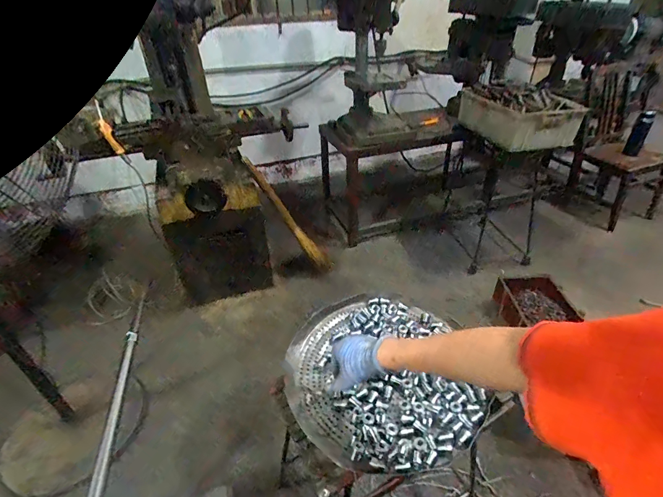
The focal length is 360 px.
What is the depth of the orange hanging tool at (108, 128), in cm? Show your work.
Edge pixels: (94, 100), (124, 155)
Physical size across the line of sight: about 24.6 cm
Apparent size = sqrt((124 - 94)^2 + (155 - 100)^2) = 63 px
Distance from the camera = focal length * physical size / apparent size = 360 * 24.6 / 63 = 140.6 cm
